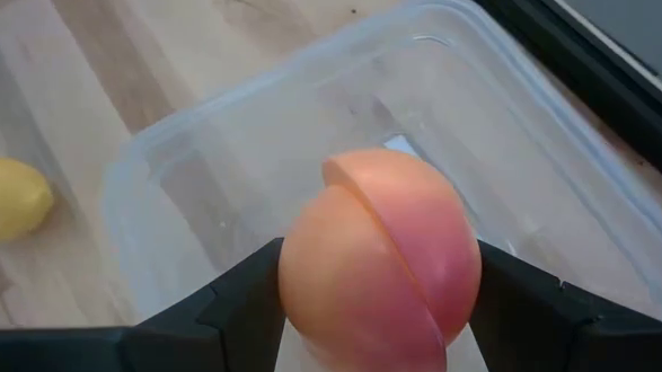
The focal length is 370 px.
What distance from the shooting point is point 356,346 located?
0.242 feet

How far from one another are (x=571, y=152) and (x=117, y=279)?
22.1 cm

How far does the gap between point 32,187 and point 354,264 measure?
0.615 ft

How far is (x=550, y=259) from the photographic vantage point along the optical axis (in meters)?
0.185

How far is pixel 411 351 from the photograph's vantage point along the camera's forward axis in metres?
0.073

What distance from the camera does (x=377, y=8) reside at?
23.9cm

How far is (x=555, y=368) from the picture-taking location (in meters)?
0.061

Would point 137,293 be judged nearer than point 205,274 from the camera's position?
Yes

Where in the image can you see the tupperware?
(517, 130)

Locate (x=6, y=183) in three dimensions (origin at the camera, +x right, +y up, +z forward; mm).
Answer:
(-154, 1, 175)

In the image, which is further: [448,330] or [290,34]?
[290,34]

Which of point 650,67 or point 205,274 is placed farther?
point 650,67

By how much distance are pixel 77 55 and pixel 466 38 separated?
9.43 inches

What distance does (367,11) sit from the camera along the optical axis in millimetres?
239

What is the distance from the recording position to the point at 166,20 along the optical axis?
0.245 metres

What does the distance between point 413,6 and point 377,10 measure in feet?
0.300

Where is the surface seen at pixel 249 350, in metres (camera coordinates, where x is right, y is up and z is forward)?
(-0.016, -0.032, 0.071)

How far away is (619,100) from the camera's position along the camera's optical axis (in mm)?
195
